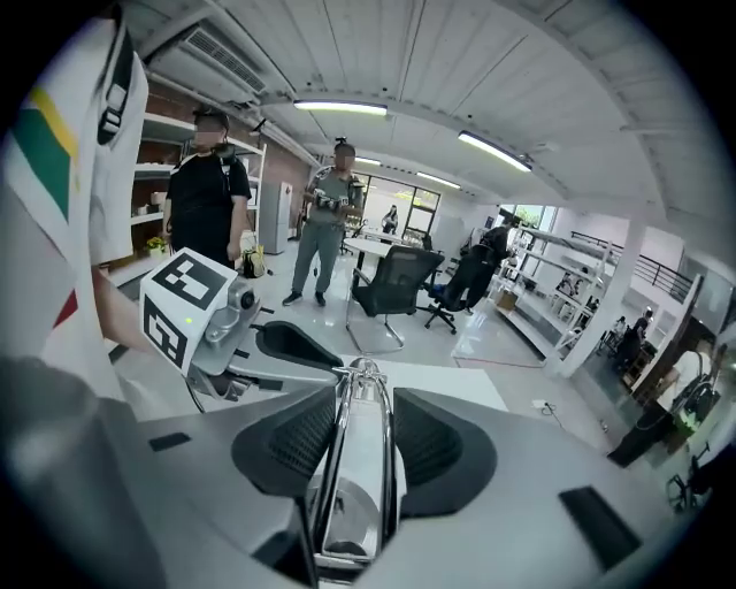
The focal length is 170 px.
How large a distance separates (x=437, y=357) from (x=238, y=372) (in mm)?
2052

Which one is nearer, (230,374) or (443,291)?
(230,374)

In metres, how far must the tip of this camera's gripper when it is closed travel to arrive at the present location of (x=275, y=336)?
0.148

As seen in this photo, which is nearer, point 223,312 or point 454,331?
point 223,312

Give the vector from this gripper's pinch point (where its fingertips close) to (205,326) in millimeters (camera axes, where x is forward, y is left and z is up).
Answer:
(24, 145, 28)

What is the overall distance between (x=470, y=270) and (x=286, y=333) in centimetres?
206.4

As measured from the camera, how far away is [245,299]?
17.2 centimetres

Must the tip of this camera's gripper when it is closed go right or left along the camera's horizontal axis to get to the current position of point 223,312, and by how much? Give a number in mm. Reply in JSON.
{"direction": "left", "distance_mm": 142}

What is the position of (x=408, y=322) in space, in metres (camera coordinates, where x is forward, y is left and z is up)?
(2.351, -0.608, -0.314)

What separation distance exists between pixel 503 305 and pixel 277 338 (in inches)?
172.03

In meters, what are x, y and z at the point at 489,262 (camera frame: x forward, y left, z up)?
(1.725, -1.425, 0.426)

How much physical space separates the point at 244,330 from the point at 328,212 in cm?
184.2

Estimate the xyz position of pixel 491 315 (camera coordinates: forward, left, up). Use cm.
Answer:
(311.2, -260.4, -32.4)

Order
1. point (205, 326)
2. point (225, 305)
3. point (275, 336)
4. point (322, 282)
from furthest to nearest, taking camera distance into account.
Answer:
point (322, 282) → point (275, 336) → point (225, 305) → point (205, 326)

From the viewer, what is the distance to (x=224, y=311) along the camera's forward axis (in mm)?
157

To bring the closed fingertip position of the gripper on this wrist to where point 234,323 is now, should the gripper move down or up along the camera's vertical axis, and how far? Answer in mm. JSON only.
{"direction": "up", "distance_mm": 29}

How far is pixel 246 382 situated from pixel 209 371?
0.127 ft

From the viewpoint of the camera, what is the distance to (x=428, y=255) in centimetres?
130.4

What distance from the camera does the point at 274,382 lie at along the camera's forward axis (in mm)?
152

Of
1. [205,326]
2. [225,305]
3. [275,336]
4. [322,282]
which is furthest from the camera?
[322,282]

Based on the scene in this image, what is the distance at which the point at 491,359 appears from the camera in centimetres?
194.0

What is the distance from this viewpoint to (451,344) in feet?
6.856

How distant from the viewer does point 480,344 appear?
7.197 feet

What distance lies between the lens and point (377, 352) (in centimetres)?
176.7

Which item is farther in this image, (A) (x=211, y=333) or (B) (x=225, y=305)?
(B) (x=225, y=305)

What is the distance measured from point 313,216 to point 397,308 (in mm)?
1330

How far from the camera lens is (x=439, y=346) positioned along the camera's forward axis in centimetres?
202.0
